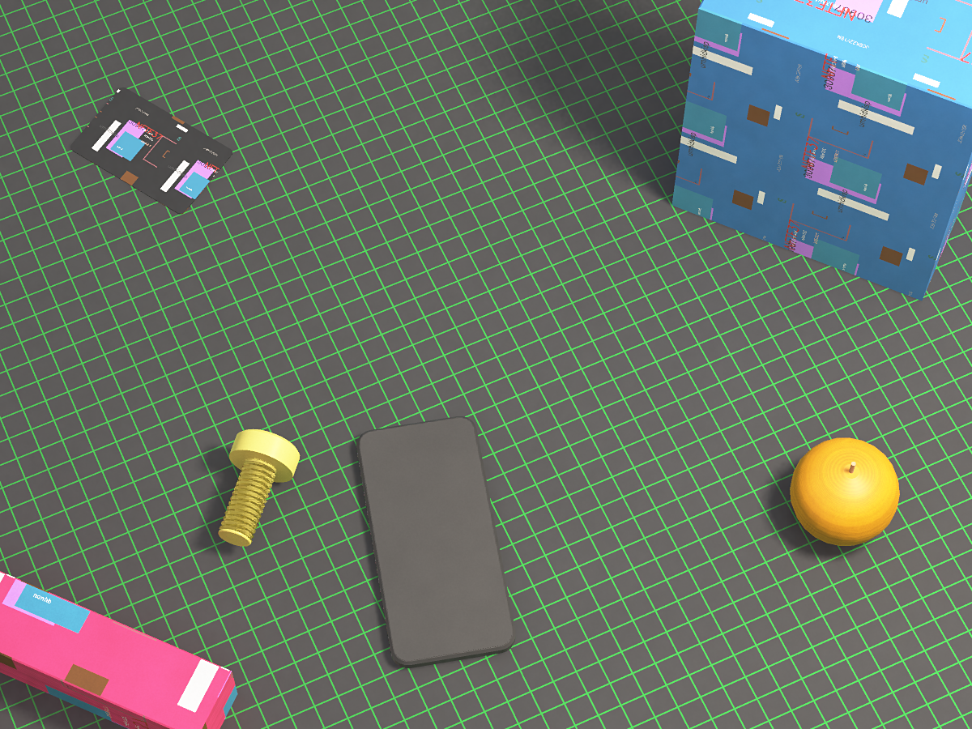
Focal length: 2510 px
Tell me if the card at column 151, row 150 is beyond 300 centimeters from the camera. True or false? -> False
Give the depth of the bolt at column 255, row 480 relative to the camera. I need it in centimeters. A rough figure will do. Digits only. -> 140
camera to the phone at column 435, row 543 distance pls
I need it in centimeters. A rough figure will do. Digits only. -> 141
the depth at point column 698, row 448 in centimeters? A rough figure will do. Digits only. -> 144
Based on this photo, what's the distance between point column 266, row 493 and the bolt at column 255, row 480 in centimeters? A rough figure will do. Digits only. -> 1
Could you work out the distance between the phone at column 435, row 543 and the card at column 151, row 150 in centimeters? A rough figure will do. Digits only. -> 31
From where this photo was taken, how far away is point column 485, row 496 in centimeters? A rough figure will do. Digits only. -> 142
